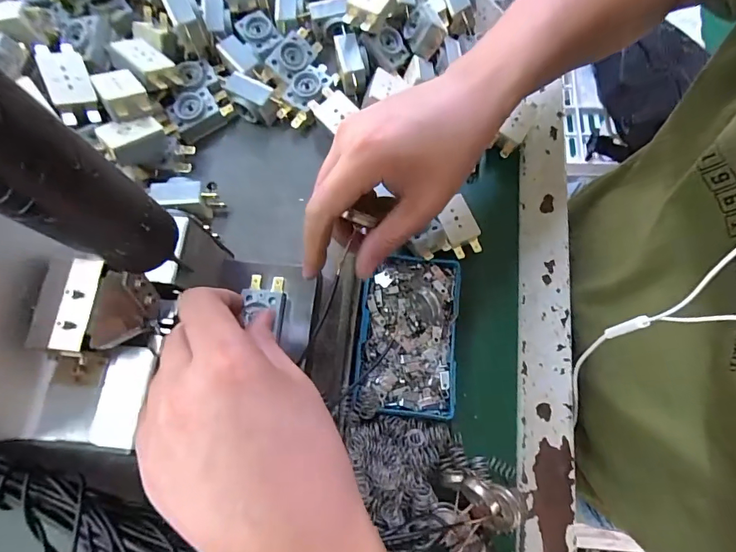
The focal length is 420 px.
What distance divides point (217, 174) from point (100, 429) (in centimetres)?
19.9

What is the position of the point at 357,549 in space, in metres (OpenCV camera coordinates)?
(-0.004, 0.102, 0.158)

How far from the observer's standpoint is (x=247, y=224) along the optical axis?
1.044ft

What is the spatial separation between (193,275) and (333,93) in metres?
0.176

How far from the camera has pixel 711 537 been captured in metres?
0.235

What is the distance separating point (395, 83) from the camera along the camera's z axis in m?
0.327

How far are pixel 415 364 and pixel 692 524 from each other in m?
0.185

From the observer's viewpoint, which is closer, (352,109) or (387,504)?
(387,504)

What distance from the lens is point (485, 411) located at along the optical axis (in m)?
0.313

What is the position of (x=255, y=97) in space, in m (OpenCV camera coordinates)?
(-0.085, -0.134, 0.318)

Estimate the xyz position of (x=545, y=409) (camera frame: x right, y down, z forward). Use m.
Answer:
(0.130, 0.098, 0.310)

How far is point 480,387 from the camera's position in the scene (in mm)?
317

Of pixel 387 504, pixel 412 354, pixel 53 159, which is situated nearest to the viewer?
pixel 53 159

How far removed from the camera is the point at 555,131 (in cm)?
37.1

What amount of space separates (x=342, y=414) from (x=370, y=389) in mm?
26

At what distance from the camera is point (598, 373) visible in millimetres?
319

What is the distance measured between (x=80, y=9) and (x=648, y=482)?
0.535 meters

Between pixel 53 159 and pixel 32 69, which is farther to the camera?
pixel 32 69

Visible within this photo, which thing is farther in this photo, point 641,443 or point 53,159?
point 641,443

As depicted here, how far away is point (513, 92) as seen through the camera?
23.6 cm

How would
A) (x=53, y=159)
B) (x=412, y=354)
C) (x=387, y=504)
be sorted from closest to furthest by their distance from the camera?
(x=53, y=159)
(x=387, y=504)
(x=412, y=354)

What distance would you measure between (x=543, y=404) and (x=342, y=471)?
0.195 m

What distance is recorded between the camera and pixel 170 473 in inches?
6.46
